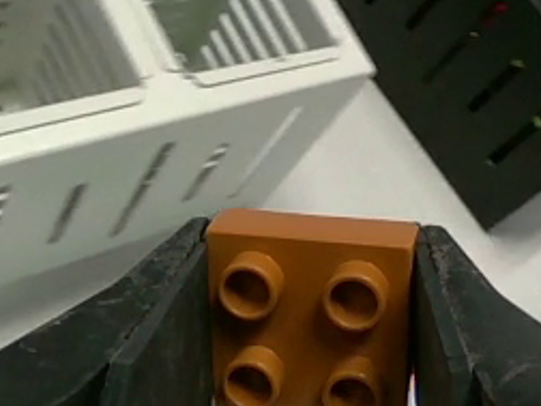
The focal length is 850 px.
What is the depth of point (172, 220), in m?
0.39
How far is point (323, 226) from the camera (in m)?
0.13
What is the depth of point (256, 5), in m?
0.39
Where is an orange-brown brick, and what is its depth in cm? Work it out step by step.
Position in the image: (308, 288)
Opposite edges: (217, 396), (405, 405)
Size in pixels = sqrt((405 - 217)^2 + (405 - 396)^2) = 188 px
Actual size: about 3.0 cm
Depth = focal length * actual size / size in pixels = 850 * 3.0 / 188 = 13.6 cm
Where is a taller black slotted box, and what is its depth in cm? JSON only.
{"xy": [518, 41], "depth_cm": 45.6}
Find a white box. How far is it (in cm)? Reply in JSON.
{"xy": [59, 76], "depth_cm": 35.1}
